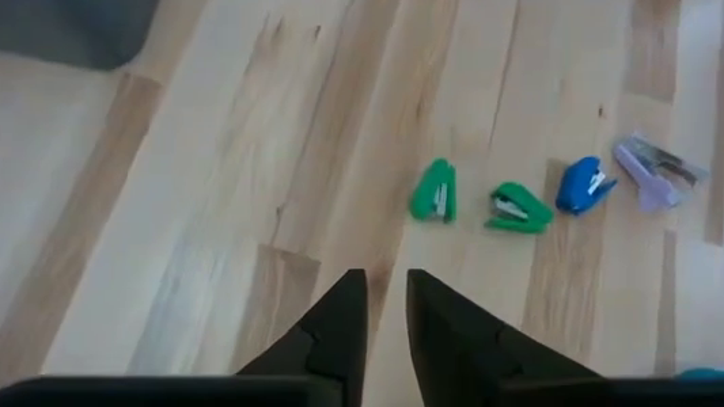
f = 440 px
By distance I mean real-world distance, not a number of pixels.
Q1. distance pixel (390,265) and pixel (576,64)
A1. 21.4 cm

Q2. distance pixel (215,101) and pixel (690,86)
A2. 35.8 cm

Q3. distance pixel (446,11) and pixel (662,202)
A3. 20.4 cm

